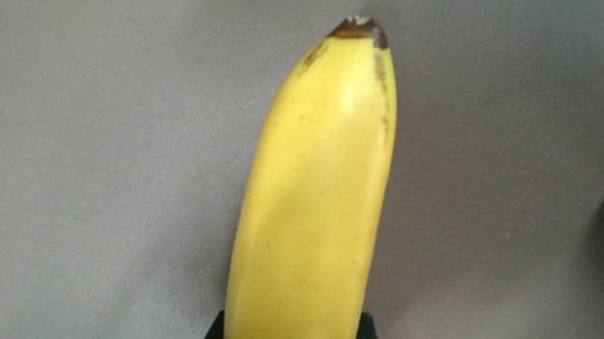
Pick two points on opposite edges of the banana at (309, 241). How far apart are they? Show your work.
Physical size ≈ 3.4 cm
Edges: (237, 230), (372, 252)
Size in pixels = √((372 − 237)² + (252 − 230)²) = 137 px
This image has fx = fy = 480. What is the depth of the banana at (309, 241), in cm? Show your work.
Depth = focal length × physical size ÷ size in pixels = 480 × 3.4 ÷ 137 = 11.9 cm
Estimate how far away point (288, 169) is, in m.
0.112
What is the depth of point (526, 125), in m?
0.160
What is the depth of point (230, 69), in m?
0.162
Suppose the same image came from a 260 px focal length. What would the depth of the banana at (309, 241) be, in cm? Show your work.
Depth = focal length × physical size ÷ size in pixels = 260 × 3.4 ÷ 137 = 6.5 cm
